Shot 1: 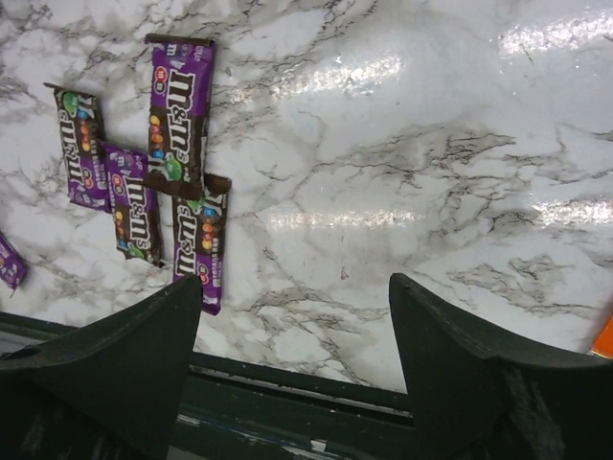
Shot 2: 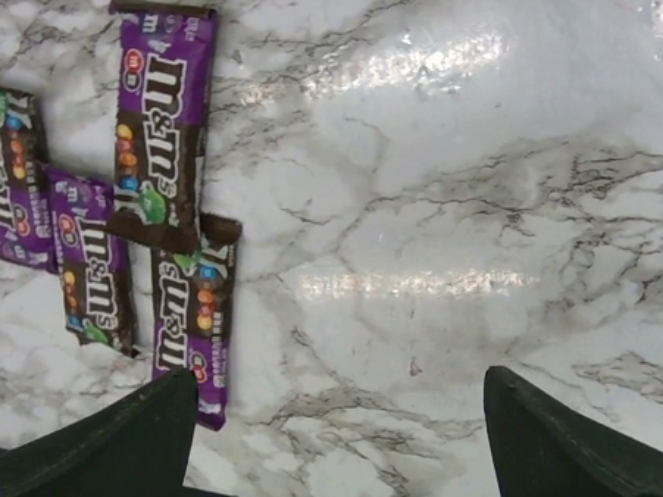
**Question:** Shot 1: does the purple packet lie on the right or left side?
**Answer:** left

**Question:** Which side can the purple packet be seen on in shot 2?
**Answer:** left

